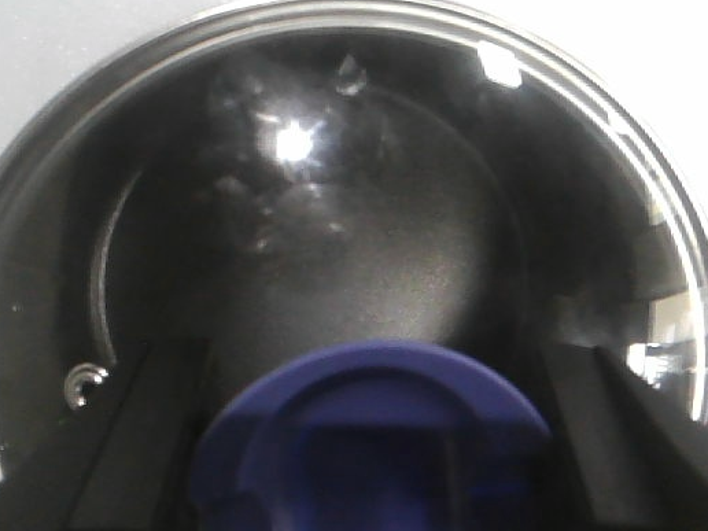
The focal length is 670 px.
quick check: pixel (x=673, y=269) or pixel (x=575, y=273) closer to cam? Pixel (x=673, y=269).
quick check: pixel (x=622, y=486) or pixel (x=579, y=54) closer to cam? Pixel (x=622, y=486).
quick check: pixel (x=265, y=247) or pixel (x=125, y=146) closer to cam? Pixel (x=125, y=146).
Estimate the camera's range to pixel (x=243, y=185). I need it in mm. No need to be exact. 216 millimeters.
